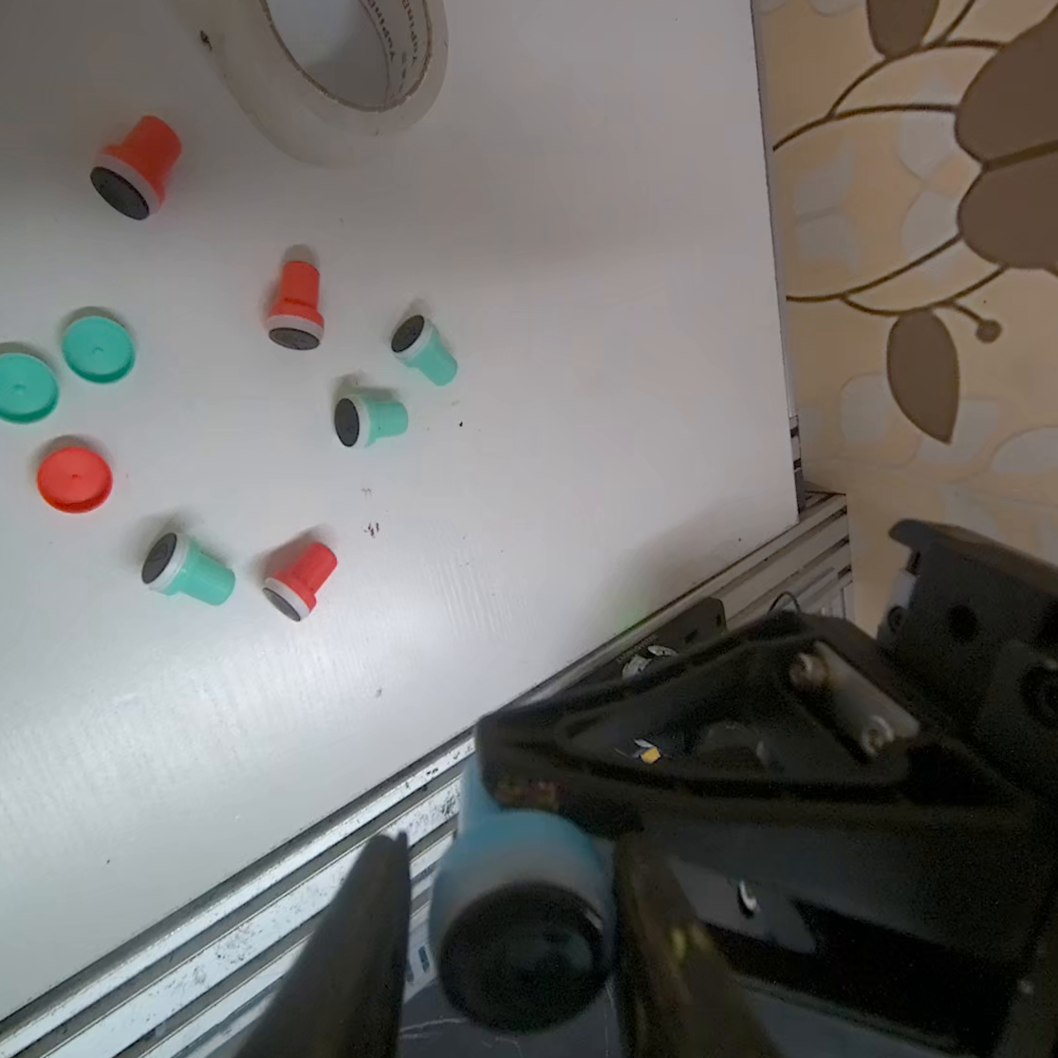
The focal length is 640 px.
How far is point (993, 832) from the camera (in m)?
0.097
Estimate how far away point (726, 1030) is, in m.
0.061
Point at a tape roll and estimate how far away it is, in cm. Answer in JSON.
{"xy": [325, 128], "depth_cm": 28.3}
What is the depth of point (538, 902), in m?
0.089
